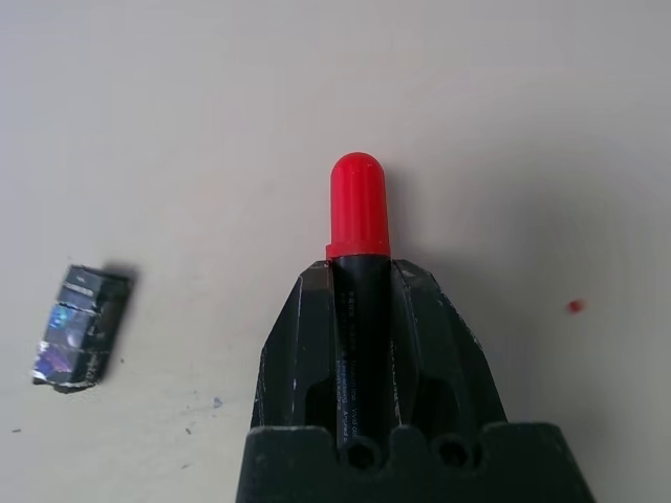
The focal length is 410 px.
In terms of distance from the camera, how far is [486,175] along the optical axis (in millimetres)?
142

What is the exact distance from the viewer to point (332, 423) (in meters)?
0.08

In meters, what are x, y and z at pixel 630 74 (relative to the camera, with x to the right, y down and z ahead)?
(0.106, -0.062, 0.144)

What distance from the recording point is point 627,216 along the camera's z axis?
0.437 ft

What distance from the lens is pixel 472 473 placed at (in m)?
0.06

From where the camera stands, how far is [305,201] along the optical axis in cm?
14.9

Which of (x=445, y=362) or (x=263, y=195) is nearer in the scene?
(x=445, y=362)

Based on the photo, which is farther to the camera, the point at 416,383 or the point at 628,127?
the point at 628,127

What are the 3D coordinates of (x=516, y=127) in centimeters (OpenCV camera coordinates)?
(6.6, -4.4, 14.5)

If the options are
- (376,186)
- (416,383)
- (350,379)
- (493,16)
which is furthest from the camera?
(493,16)

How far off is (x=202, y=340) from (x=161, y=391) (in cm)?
2.2

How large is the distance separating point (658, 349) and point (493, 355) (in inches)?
1.90

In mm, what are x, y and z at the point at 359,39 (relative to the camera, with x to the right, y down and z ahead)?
(12, -83, 161)

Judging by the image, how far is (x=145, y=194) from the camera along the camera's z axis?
159 mm

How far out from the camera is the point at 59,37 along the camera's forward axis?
181 millimetres

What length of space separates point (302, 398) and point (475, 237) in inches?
3.52

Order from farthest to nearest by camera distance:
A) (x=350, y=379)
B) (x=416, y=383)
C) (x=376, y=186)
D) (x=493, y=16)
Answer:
(x=493, y=16), (x=376, y=186), (x=350, y=379), (x=416, y=383)

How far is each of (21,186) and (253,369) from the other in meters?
0.12

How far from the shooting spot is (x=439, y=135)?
148 mm

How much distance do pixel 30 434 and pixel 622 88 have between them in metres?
0.24

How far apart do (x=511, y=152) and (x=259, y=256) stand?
0.10m

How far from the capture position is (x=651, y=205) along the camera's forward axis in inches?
5.23
